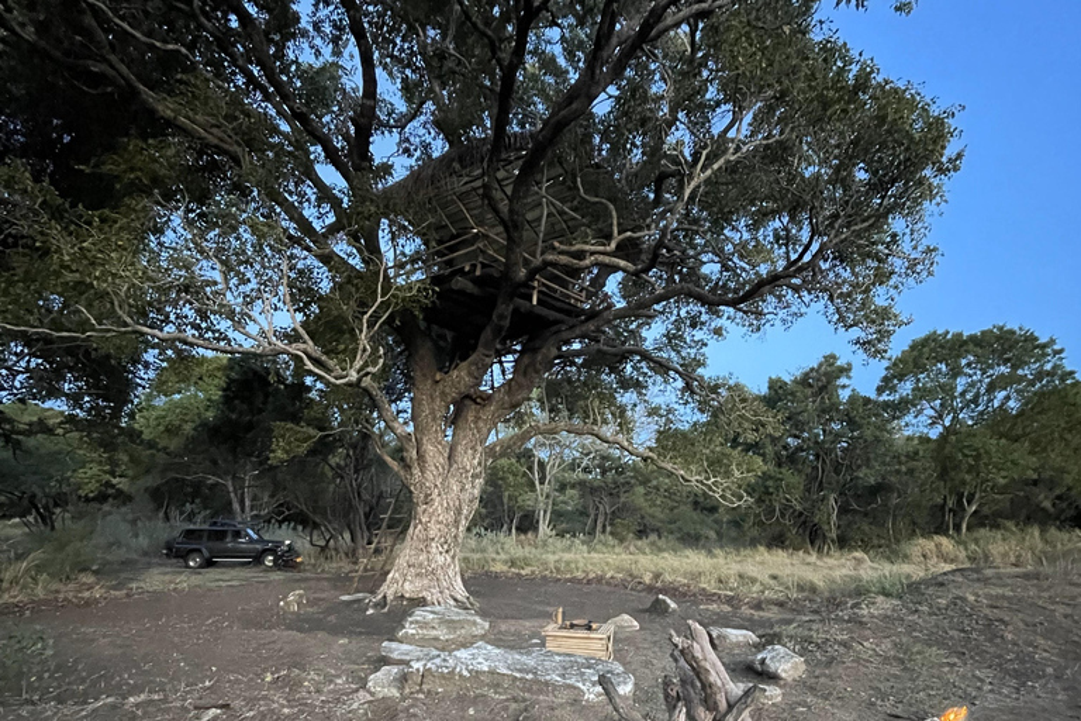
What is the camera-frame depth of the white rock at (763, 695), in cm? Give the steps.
Edge pixels: (737, 688), (783, 693)
Real size across the line of sight ≈ 38.6 cm
Apparent size = √((783 - 737)² + (693 - 688)²) = 46 px
Focal length ≈ 630 px
Distance from the camera = focal length × real size / apparent size = 630 × 38.6 / 46 = 528.7 cm
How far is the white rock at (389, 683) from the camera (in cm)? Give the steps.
Edge pixels: (366, 680), (407, 680)
Real size across the line of sight ≈ 32.5 cm
Apparent size = 407 - 366 = 41 px
Distance from the camera = focal length × real size / apparent size = 630 × 32.5 / 41 = 499.4 cm
